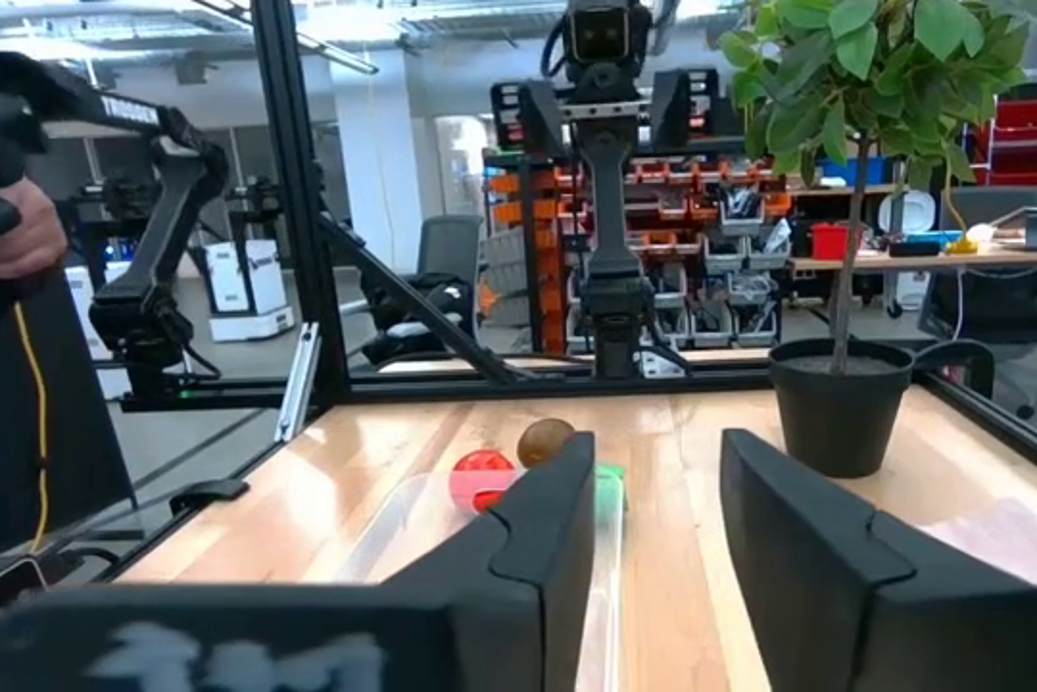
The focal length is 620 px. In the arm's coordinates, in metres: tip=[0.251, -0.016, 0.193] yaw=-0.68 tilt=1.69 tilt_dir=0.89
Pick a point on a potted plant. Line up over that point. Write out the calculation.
Potted plant: at (865, 74)
Spot straight below the gripper: below the picture
Offset right in the picture ≈ 0.151 m
Offset up in the picture ≈ 0.287 m
Picture right, in the arm's axes = (cos(yaw), sin(yaw)) = (cos(-0.68), sin(-0.68)) = (0.778, -0.629)
Picture up, in the arm's axes = (-sin(yaw), cos(yaw)) = (0.629, 0.778)
Move = offset right × picture right + offset up × picture up = 0.151 × (0.778, -0.629) + 0.287 × (0.629, 0.778) = (0.298, 0.128) m
Target = tip + move = (0.251, -0.016) + (0.298, 0.128) = (0.549, 0.112) m
Length of the move = √(0.298² + 0.128²) = 0.324 m
Lined up to begin with (within 0.02 m)? 0.324 ≥ 0.02, so no
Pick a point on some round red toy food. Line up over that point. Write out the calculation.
Round red toy food: at (481, 479)
Spot straight below the gripper: below the picture
Offset right in the picture ≈ -0.109 m
Offset up in the picture ≈ 0.344 m
Picture right, in the arm's axes = (cos(yaw), sin(yaw)) = (cos(-0.68), sin(-0.68)) = (0.778, -0.629)
Picture up, in the arm's axes = (-sin(yaw), cos(yaw)) = (0.629, 0.778)
Move = offset right × picture right + offset up × picture up = -0.109 × (0.778, -0.629) + 0.344 × (0.629, 0.778) = (0.132, 0.336) m
Target = tip + move = (0.251, -0.016) + (0.132, 0.336) = (0.383, 0.320) m
Length of the move = √(0.132² + 0.336²) = 0.361 m
Lined up to begin with (within 0.02 m)? 0.361 ≥ 0.02, so no
